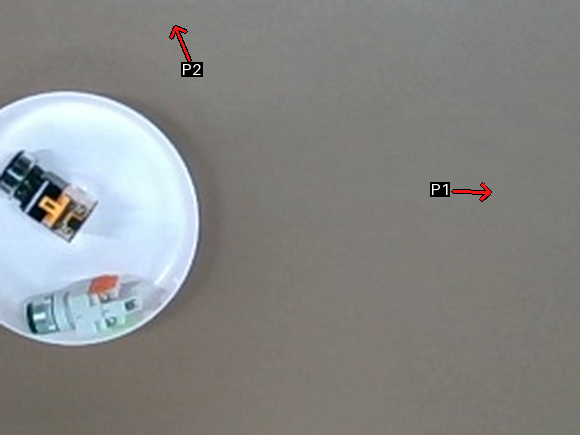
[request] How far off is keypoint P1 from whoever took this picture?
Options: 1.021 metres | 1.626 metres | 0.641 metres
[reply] 0.641 metres
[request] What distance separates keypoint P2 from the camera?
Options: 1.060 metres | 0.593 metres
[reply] 0.593 metres
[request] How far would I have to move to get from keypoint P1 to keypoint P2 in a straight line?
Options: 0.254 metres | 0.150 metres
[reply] 0.254 metres
